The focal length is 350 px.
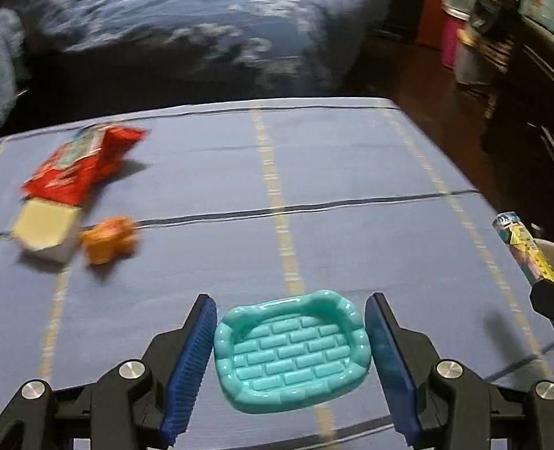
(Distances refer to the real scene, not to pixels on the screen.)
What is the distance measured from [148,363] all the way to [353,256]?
0.178 meters

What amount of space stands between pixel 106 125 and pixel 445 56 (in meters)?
2.486

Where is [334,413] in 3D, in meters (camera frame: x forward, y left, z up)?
(0.163, -0.029, -0.099)

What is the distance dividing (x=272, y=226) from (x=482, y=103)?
79.44 inches

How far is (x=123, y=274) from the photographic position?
8.54 inches

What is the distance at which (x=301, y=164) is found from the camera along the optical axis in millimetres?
309

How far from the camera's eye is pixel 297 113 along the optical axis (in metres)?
0.380

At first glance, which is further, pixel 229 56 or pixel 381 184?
pixel 229 56

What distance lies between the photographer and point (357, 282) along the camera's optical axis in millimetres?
223

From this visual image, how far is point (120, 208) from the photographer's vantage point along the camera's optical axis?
259mm

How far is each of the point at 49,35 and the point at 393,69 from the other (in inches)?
75.20

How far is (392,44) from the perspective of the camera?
232.5 centimetres

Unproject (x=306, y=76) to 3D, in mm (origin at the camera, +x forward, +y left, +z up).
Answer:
(518, -47, 235)

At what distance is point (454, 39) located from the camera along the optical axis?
1926mm

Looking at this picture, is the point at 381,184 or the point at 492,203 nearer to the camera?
the point at 381,184

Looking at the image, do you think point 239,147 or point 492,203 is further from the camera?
point 492,203

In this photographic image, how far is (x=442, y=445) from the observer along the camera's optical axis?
0.055 meters

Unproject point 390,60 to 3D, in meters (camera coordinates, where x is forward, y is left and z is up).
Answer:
(2.027, -0.744, 1.073)

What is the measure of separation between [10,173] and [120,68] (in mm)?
347

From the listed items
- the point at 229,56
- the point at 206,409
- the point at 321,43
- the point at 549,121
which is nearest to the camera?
the point at 206,409

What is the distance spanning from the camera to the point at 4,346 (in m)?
0.166

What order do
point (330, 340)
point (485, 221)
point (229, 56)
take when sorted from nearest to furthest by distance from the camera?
1. point (330, 340)
2. point (485, 221)
3. point (229, 56)

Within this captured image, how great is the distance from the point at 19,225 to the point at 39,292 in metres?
0.055
